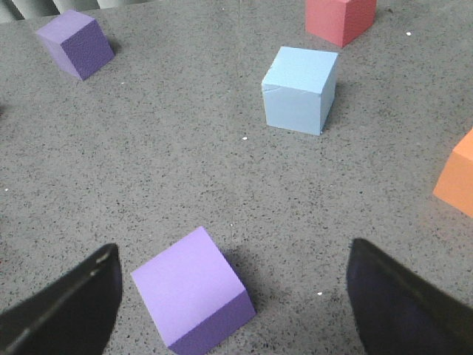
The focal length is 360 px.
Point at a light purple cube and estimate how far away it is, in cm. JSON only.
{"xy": [194, 299], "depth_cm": 24.3}
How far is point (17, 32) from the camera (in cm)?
61.7
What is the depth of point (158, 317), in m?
0.240
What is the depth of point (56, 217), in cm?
37.5
